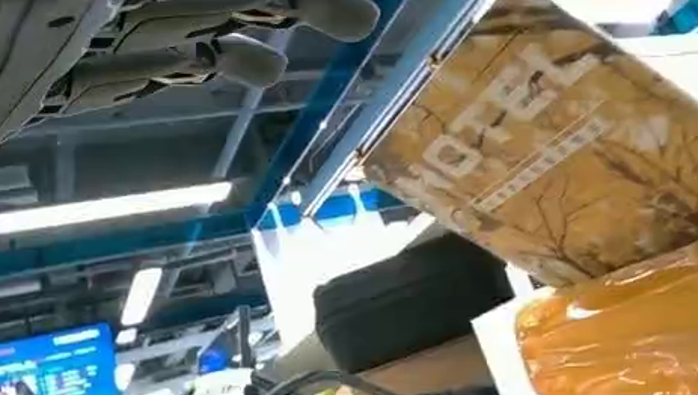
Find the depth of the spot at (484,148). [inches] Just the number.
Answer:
4.0
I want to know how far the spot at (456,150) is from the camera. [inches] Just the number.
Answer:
4.1
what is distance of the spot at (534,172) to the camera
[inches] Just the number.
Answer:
4.0
